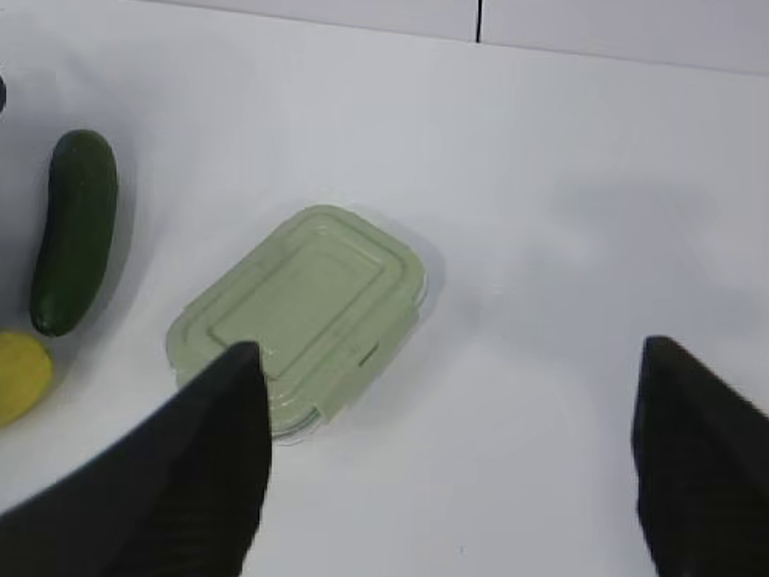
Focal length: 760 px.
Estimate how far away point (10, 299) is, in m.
0.505
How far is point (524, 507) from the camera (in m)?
0.424
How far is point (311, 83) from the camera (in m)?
0.637
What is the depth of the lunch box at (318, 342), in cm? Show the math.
Actual span ≈ 10.7 cm
Edges: (245, 257), (361, 391)
Span in pixels = √((361 − 245)² + (391 − 257)²) = 177 px
Distance from the camera = focal length × actual span / span in pixels = 760 × 10.7 / 177 = 45.9 cm
